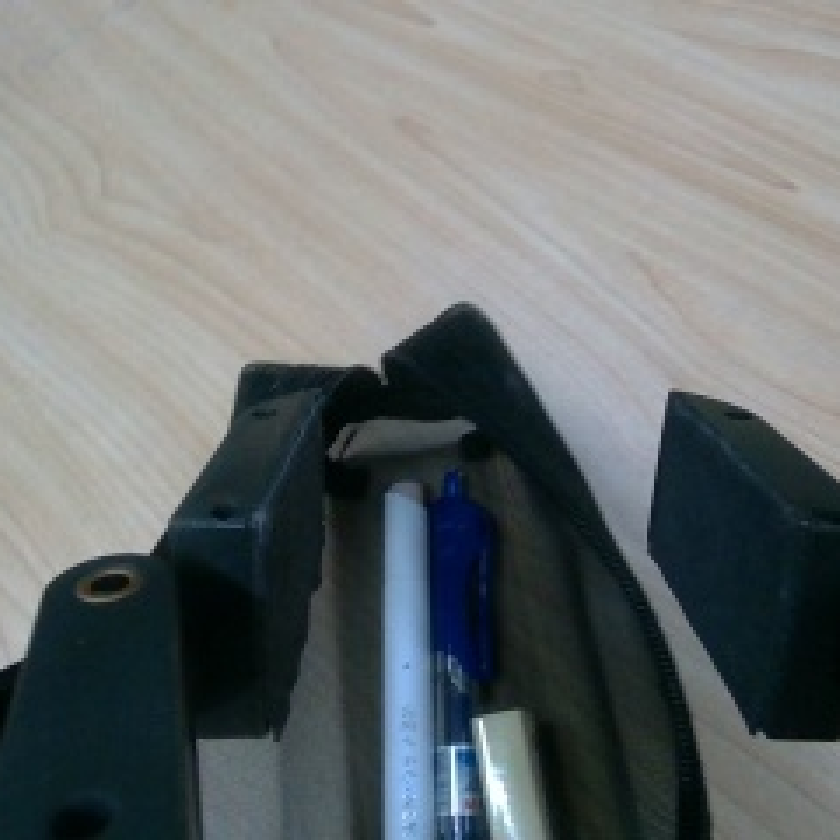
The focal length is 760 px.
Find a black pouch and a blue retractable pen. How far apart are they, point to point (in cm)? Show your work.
Black pouch: pixel (603, 642), depth ≈ 19.8 cm
Blue retractable pen: pixel (460, 519), depth ≈ 21.4 cm
Offset across the image ≈ 4.7 cm
Depth offset = 21.4 - 19.8 = 1.6 cm
Distance = sqrt(offset across the image^2 + depth offset^2) = sqrt(4.7^2 + 1.6^2) = 5.0 cm
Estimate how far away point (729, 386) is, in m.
0.23
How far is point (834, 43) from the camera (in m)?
0.29
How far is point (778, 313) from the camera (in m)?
0.24
